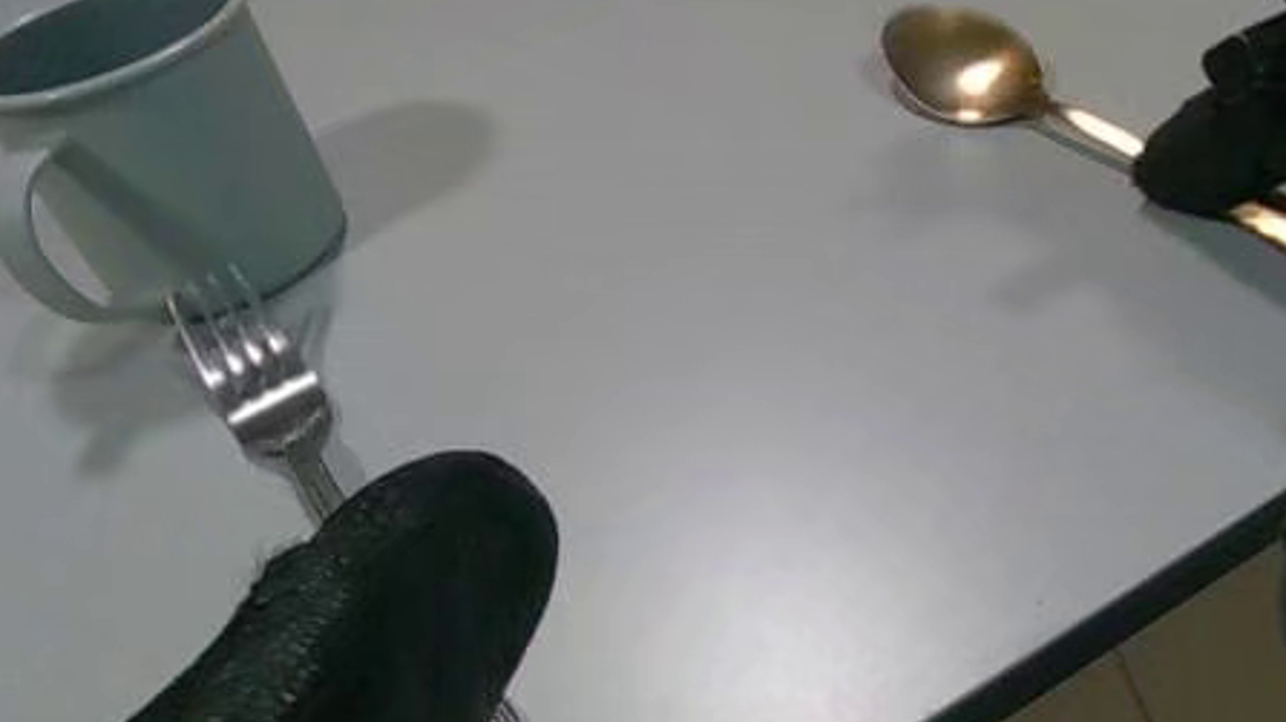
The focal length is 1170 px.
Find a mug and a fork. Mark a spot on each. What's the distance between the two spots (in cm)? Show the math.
Mug: pixel (142, 113), depth ~ 30.7 cm
Fork: pixel (248, 366), depth ~ 32.4 cm
Gap in the image plane ~ 6.9 cm
Depth gap = 32.4 - 30.7 = 1.7 cm
Total distance = sqrt(gap in the image plane**2 + depth gap**2) = sqrt(6.9**2 + 1.7**2) = 7.1 cm
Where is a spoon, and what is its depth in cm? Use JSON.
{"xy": [965, 70], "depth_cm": 37.5}
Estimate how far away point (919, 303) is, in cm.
31.1
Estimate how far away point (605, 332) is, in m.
0.322
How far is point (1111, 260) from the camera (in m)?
0.311
